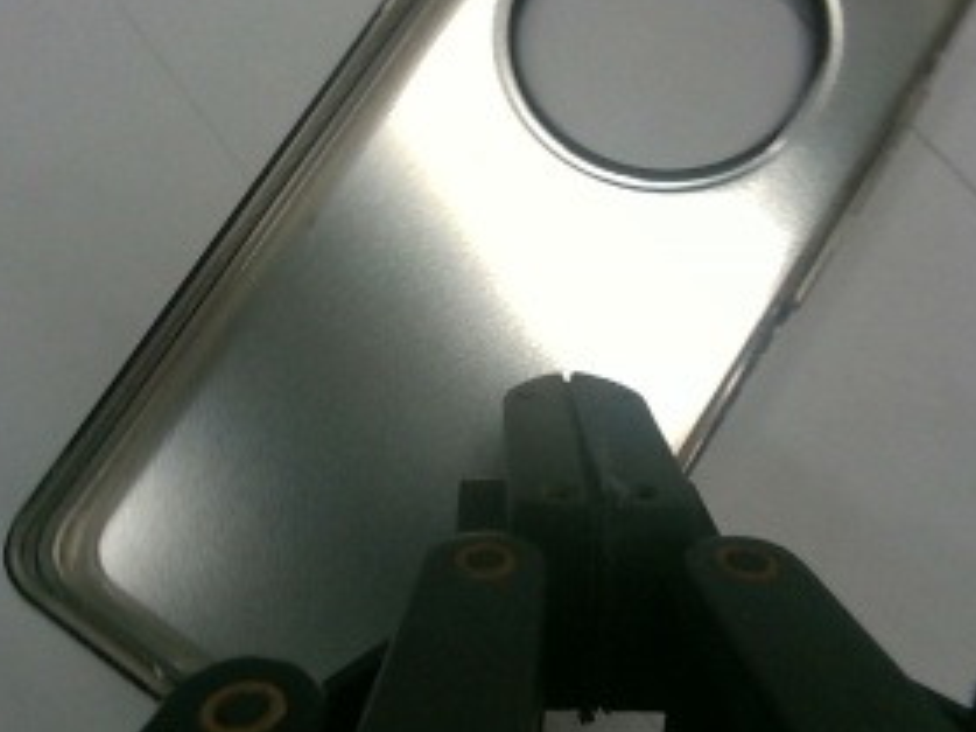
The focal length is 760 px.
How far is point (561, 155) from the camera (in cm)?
12.7
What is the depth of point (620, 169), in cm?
12.6
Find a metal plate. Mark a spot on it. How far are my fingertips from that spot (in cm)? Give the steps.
Where the fingertips would meet: pixel (559, 446), depth ≈ 11.2 cm
Metal plate: pixel (442, 260), depth ≈ 12.5 cm
Ahead = object depth − fingertip depth = 12.5 − 11.2 = 1.3 cm
Right of the fingertips ≈ -1.8 cm
Down from the fingertips ≈ -3.0 cm
Straight-line distance = √(ahead² + right² + down²) = √(1.3² + (-1.8)² + (-3.0)²) = 3.7 cm
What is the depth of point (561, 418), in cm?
9.2
